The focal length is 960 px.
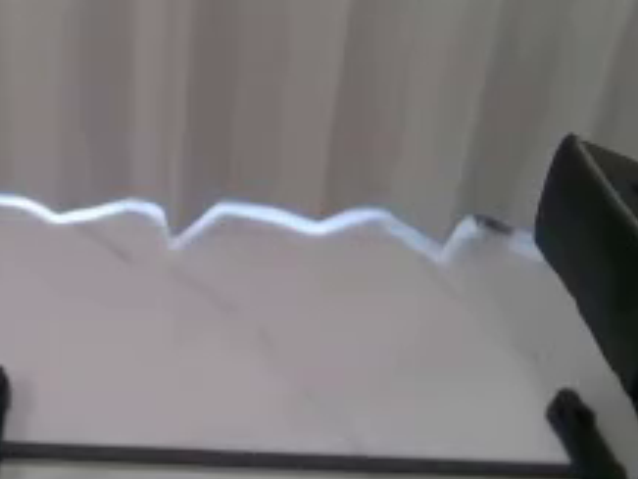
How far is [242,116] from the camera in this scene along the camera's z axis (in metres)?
1.528

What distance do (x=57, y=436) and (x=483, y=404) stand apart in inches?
22.07

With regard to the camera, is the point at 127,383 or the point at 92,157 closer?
the point at 127,383

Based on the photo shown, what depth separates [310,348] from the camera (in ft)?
4.521

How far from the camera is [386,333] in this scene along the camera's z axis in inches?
56.42

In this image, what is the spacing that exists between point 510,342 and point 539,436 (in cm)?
19.2

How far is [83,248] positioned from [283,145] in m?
0.362

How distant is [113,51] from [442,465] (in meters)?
0.743

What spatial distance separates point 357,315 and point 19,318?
49.4cm

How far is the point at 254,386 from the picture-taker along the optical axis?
1294 mm

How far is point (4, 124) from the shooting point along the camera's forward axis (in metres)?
1.453

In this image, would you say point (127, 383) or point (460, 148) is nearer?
point (127, 383)

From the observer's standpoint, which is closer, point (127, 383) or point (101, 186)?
point (127, 383)

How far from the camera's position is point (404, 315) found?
58.01 inches

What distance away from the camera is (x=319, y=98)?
1.506m

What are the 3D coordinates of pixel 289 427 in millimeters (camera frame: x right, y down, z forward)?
(-43, 239, 1238)

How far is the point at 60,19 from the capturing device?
1362 mm

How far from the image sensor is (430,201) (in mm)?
1616

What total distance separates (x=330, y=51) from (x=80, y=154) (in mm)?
419

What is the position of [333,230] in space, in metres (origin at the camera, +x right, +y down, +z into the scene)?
(0.016, -0.013, 1.629)

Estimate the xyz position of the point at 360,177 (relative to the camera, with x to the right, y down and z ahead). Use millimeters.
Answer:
(59, -100, 1618)
